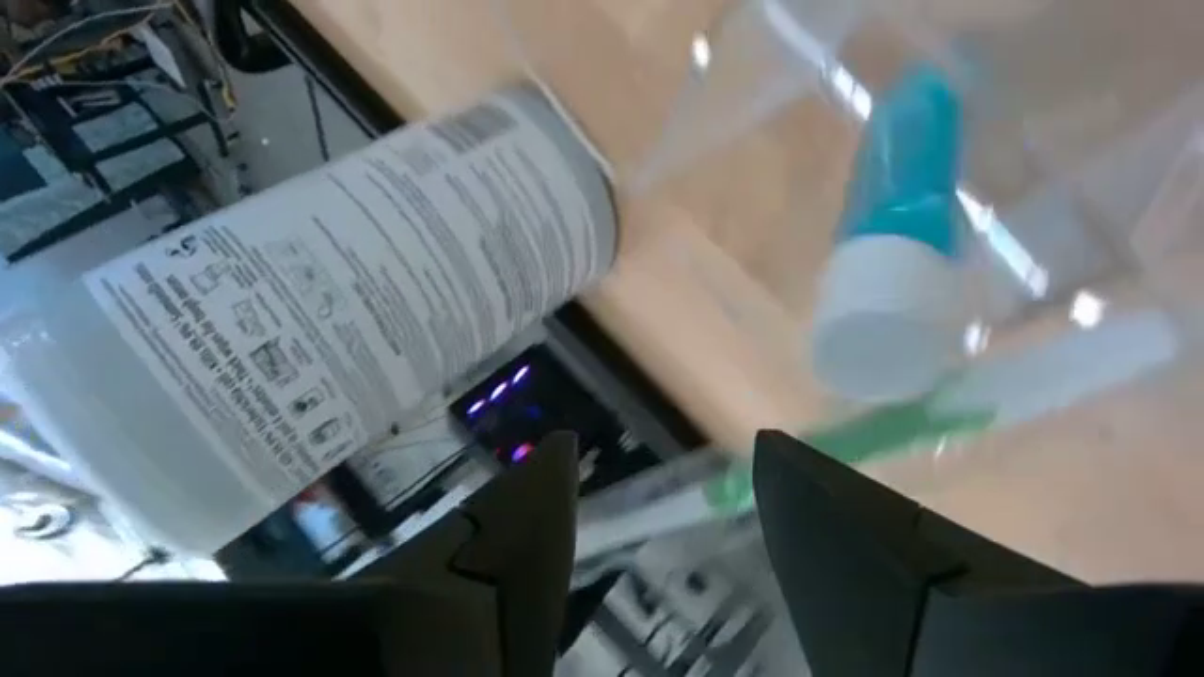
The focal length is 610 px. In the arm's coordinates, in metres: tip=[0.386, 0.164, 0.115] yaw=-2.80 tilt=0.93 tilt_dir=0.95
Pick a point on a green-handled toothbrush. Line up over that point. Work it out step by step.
Green-handled toothbrush: pixel (883, 437)
Going straight down, the gripper lands at: (966, 199)
Error right in the image ≈ 0.024 m (measured parallel to the ground, though from here the point appears left of the landing spot)
Error up in the image ≈ -0.006 m
Image right, in the arm's axes = (cos(yaw), sin(yaw)) = (cos(-2.80), sin(-2.80)) = (-0.942, -0.335)
Image up, in the arm's axes = (-sin(yaw), cos(yaw)) = (0.335, -0.942)
Move = error right · image right + error up · image up = 0.024 · (-0.942, -0.335) + (-0.006) · (0.335, -0.942) = (-0.025, -0.002) m
Goal = tip + move = (0.386, 0.164) + (-0.025, -0.002) = (0.361, 0.162) m
Length of the move = √((-0.025)² + (-0.002)²) = 0.025 m
Lined up to begin with (within 0.02 m)? 0.025 ≥ 0.02, so no
